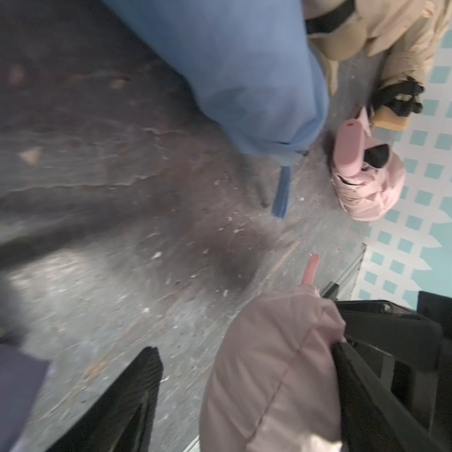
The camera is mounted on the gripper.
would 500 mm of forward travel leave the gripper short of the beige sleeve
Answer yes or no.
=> no
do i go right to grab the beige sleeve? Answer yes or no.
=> yes
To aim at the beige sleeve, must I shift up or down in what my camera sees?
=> up
